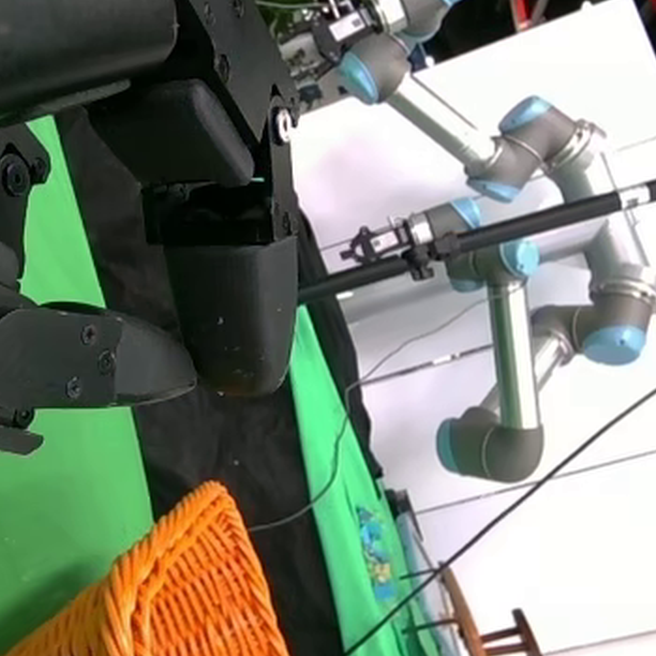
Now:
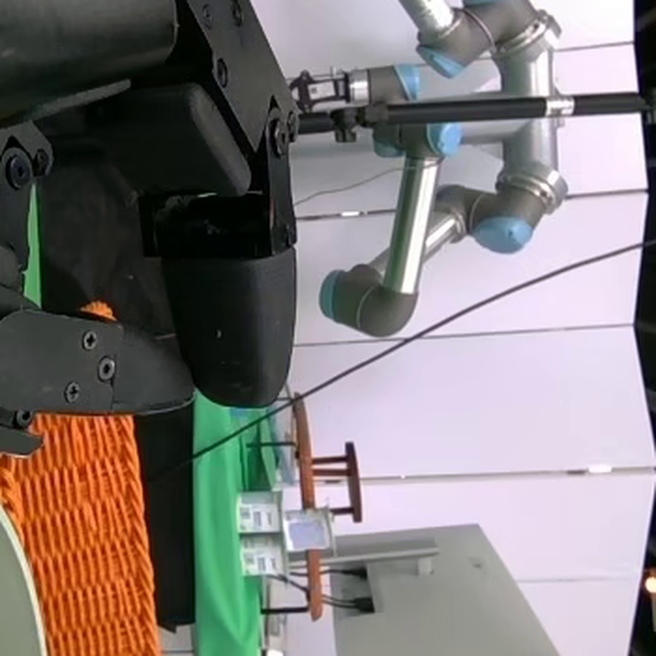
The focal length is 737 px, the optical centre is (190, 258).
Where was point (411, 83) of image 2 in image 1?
[471, 214]
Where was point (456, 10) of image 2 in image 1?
[495, 138]
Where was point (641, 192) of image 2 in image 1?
out of view
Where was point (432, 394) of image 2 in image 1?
[591, 538]
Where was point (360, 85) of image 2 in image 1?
[421, 227]
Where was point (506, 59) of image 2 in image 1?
[560, 171]
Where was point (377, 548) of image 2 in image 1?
out of view
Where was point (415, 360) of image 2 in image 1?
[553, 502]
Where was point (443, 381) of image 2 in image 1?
[599, 520]
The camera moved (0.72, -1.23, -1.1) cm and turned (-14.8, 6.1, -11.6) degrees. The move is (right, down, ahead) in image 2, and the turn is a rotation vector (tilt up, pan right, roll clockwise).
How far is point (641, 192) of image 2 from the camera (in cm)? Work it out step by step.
In image 1: out of view, so can't triangulate
Estimated depth ≈ 194.5 cm
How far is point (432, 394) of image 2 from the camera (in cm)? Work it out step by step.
In image 1: (591, 538)
Lens distortion: small
Corrected for the turn = (591, 538) rotated by (14.8, -6.1, 11.6) degrees = (433, 387)
Shift in y = 387 − 394 = -7 px, too small to triangulate
Estimated depth ≈ 215.5 cm
